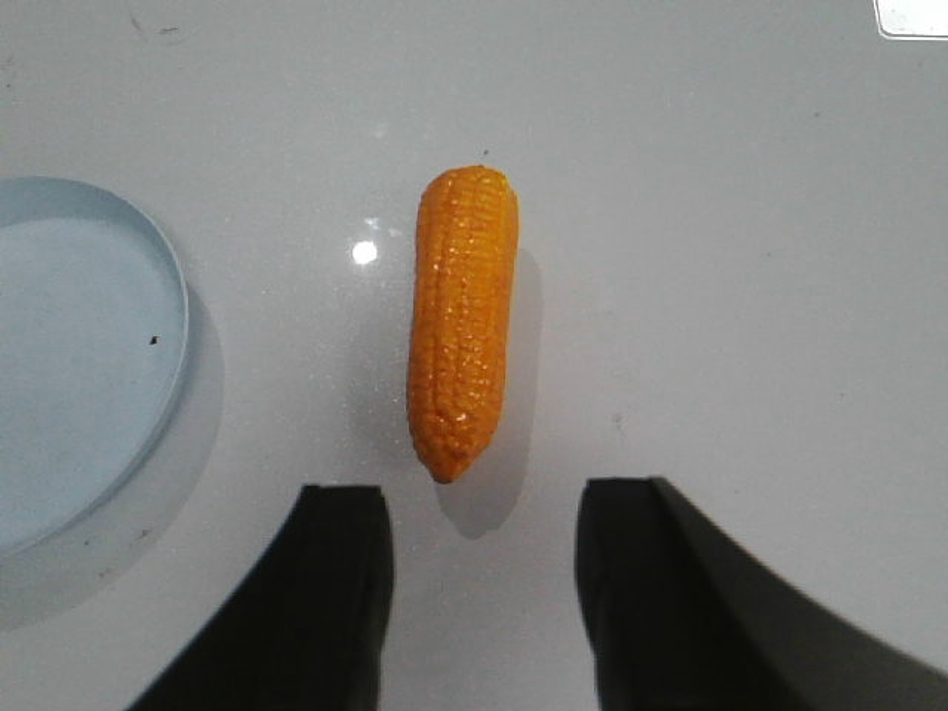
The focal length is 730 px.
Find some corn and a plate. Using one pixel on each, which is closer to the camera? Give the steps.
Corn: at (468, 225), depth ~ 29.6 cm
Plate: at (94, 292), depth ~ 34.7 cm
Depths: 29.6 < 34.7
Answer: corn
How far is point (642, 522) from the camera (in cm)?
10.1
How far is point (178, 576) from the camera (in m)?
0.295
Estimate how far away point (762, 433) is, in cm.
30.4
